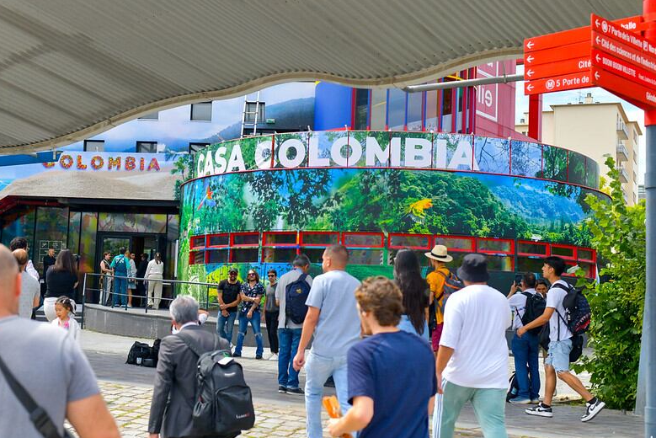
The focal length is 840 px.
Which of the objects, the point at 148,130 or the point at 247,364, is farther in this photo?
the point at 148,130

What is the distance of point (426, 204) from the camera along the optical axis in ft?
76.6

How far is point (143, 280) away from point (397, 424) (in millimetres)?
19515

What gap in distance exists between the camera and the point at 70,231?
110ft

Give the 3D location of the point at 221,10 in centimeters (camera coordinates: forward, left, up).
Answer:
(869, 110, 215)

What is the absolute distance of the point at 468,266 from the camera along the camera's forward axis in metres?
6.03

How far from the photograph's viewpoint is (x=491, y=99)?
35.2m

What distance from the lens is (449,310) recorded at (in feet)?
19.3

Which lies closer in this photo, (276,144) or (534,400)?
(534,400)

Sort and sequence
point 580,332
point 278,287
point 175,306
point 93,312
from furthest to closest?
point 93,312
point 278,287
point 580,332
point 175,306

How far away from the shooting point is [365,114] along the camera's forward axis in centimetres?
3251

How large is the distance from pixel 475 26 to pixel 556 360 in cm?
416

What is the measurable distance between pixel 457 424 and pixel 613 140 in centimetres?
7268

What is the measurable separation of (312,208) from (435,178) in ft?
11.6

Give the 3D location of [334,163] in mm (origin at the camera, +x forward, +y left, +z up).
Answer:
(23598, -189, 1547)

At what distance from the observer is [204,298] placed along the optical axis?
2252cm

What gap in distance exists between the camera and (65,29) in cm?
948

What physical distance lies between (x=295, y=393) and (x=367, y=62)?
4.72 m

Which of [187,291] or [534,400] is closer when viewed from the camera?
[534,400]

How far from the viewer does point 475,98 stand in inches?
1315

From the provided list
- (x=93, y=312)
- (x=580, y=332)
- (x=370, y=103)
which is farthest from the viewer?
(x=370, y=103)

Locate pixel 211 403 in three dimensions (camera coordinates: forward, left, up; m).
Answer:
(5.09, 0.70, -1.11)

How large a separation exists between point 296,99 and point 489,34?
93.8 ft
